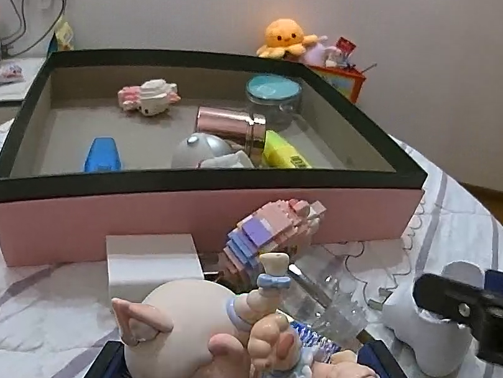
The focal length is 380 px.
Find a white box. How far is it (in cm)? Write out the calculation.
Position in the image: (152, 266)
Edges: (107, 268), (201, 267)
Span in the image = √((201 − 107)² + (268 − 267)²) = 94 px
Real span ≈ 4.8 cm
Distance = focal length × real span ÷ span in the image = 380 × 4.8 ÷ 94 = 19.4 cm
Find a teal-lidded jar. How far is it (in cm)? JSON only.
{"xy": [274, 98], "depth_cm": 35.2}
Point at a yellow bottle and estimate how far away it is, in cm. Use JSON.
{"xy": [285, 151], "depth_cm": 30.5}
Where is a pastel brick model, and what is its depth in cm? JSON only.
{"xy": [270, 235], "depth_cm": 19.1}
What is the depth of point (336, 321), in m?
0.197
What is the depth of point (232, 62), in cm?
37.8
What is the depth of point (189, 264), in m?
0.199
